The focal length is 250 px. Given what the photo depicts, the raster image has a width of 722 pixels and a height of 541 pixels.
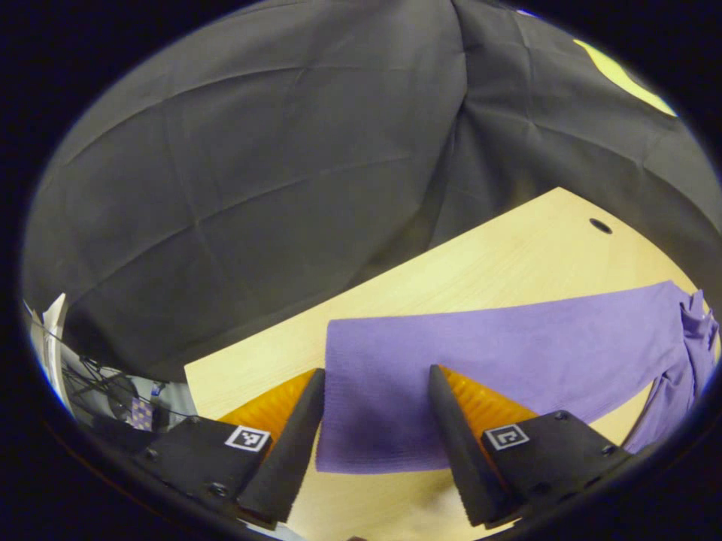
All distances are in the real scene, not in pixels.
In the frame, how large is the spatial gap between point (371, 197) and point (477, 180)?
445mm

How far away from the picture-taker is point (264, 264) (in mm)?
709

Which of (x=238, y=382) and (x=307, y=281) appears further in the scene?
(x=307, y=281)

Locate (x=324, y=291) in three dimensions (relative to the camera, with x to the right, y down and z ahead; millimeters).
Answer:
(-143, 94, 929)

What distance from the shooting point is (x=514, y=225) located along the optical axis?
0.307 metres

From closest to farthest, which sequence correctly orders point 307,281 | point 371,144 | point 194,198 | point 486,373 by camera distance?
point 486,373
point 194,198
point 371,144
point 307,281

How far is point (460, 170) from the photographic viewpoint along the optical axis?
85.6 centimetres

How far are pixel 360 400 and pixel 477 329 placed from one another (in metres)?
0.108

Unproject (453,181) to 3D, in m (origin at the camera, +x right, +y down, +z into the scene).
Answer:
(0.385, -0.434, 0.906)

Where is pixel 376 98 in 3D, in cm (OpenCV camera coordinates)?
(3.3, -58.3, 53.9)

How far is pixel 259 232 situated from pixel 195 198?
8.85 inches

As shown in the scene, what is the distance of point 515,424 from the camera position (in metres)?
0.060

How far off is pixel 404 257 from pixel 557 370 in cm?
96.4

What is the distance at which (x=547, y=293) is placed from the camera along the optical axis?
20.6 centimetres

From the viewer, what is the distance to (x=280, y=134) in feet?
1.628

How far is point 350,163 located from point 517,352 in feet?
2.254

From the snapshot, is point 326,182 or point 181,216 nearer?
point 181,216

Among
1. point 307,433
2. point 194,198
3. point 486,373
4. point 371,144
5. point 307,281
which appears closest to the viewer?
point 307,433

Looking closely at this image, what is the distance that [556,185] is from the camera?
514 millimetres

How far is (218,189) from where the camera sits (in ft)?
1.632

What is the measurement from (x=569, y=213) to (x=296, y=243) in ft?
2.415

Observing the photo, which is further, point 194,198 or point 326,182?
point 326,182

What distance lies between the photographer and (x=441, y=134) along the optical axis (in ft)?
2.444
